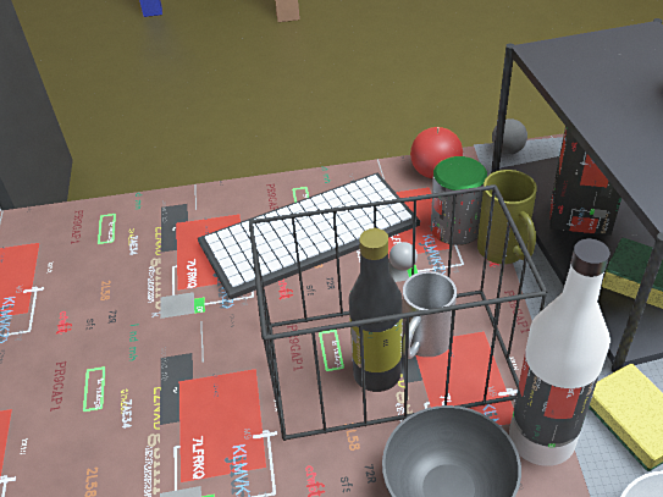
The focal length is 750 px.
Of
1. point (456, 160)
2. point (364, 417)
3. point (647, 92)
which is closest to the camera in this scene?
point (364, 417)

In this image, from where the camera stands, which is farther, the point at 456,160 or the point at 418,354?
the point at 456,160

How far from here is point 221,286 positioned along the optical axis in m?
1.055

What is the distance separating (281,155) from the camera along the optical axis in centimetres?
248.1

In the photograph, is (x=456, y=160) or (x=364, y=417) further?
(x=456, y=160)

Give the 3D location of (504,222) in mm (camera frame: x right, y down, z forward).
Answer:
(231, -34, 998)

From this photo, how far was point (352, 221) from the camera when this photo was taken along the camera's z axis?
1109 millimetres

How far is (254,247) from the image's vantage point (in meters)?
0.832

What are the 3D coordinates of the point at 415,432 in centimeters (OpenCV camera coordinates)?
(9.4, 20.6, 83.3)

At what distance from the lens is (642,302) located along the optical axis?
0.815 meters

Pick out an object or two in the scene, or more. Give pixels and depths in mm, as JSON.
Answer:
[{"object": "ball", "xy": [512, 137], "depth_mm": 1186}, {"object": "bowl", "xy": [451, 469], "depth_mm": 828}, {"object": "sponge", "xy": [642, 418], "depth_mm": 829}]

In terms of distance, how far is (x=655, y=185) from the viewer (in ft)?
2.661

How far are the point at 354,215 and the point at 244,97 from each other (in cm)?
172.8

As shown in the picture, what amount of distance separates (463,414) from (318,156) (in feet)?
5.638

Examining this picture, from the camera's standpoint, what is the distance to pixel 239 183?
1.213m

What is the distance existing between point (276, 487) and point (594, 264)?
0.428m

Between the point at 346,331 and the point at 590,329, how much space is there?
1.223ft

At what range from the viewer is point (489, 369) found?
838mm
